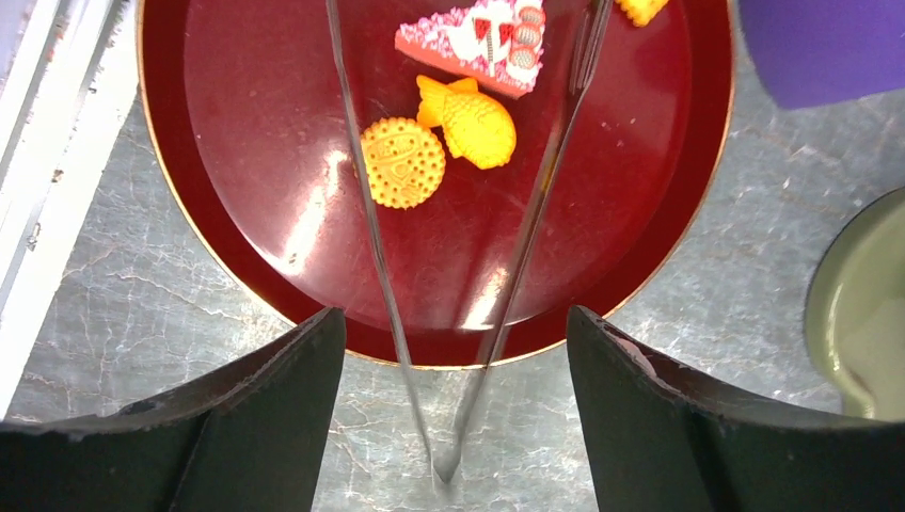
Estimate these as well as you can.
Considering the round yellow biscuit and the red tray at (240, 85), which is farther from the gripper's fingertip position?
The red tray
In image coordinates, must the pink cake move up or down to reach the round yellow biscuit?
Down
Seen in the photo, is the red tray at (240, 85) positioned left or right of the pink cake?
Left
